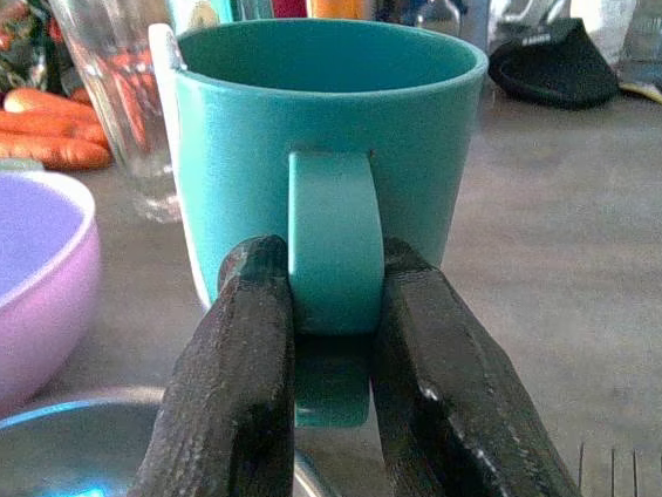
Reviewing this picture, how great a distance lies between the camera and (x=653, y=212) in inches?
10.15

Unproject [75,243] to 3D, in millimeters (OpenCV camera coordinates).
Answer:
(-83, -2, 150)

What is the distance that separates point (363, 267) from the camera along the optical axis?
0.236 ft

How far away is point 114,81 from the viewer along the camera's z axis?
246 millimetres

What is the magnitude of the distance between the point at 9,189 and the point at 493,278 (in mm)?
225

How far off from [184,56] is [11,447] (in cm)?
12.0

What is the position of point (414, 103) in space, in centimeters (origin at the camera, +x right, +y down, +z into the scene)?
(1.5, -2.7, 8.9)

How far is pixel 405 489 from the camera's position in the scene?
68mm

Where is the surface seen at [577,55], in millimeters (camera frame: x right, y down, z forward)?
(207, -163, 403)

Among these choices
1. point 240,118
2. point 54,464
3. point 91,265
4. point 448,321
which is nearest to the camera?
point 448,321

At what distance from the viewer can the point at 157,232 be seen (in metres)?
0.279

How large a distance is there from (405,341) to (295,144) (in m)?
0.043

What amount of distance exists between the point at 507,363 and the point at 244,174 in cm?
6.0

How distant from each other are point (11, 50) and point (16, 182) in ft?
1.485

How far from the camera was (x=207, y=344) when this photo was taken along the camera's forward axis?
0.063 meters

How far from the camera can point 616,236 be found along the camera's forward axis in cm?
24.2

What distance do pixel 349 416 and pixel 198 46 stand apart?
0.343 ft

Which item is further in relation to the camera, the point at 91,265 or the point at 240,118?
the point at 91,265

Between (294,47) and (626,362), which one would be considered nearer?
(294,47)

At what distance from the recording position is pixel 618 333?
0.185m

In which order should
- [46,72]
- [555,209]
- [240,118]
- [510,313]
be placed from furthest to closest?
[46,72], [555,209], [510,313], [240,118]

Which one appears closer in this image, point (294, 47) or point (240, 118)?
point (240, 118)

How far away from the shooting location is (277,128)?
0.286ft
